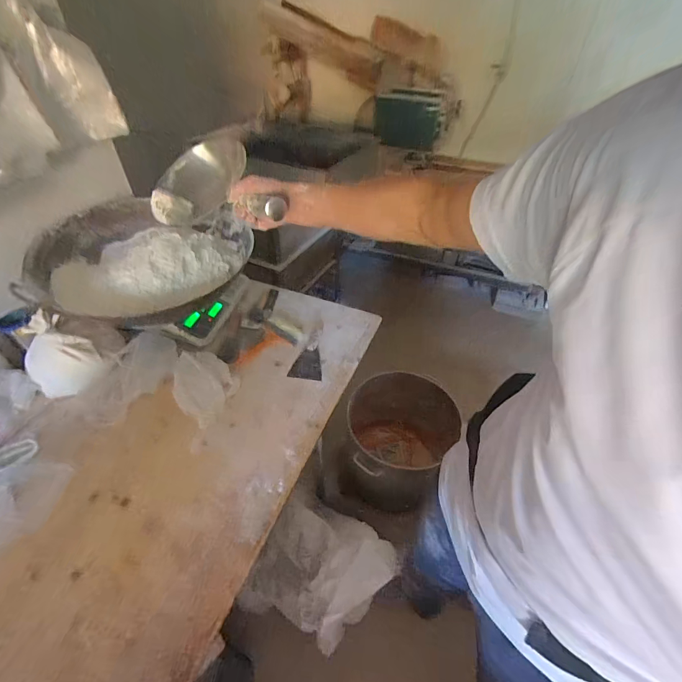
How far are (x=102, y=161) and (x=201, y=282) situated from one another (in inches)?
16.48

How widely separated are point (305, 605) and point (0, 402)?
2.805ft

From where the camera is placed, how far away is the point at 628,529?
20.6cm

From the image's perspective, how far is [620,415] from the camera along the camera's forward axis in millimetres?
195

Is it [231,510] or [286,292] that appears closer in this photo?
[231,510]

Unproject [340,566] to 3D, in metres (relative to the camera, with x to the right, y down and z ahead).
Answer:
(-0.001, 0.560, 0.863)

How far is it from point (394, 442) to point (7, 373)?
1.296m

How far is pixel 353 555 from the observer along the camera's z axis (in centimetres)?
88.3

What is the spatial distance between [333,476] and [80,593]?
3.025 feet

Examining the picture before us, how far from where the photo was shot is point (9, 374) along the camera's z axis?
0.806m

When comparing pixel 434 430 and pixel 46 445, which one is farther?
pixel 434 430

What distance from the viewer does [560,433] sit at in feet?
0.804

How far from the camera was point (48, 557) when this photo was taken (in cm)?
61.9

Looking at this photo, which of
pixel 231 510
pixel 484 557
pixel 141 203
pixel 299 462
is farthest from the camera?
pixel 141 203

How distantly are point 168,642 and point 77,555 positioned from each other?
9.26 inches

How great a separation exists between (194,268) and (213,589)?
0.686 meters

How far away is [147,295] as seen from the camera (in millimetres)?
829

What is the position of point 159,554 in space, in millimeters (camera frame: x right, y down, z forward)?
(-329, 389, 630)

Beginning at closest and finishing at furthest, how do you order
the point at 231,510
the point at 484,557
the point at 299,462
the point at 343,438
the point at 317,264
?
the point at 484,557
the point at 231,510
the point at 299,462
the point at 343,438
the point at 317,264

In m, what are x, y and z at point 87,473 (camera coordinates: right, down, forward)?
(-0.530, 0.277, 0.724)

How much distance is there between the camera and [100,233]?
943 millimetres

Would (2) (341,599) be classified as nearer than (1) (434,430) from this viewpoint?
Yes

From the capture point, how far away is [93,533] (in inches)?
25.73
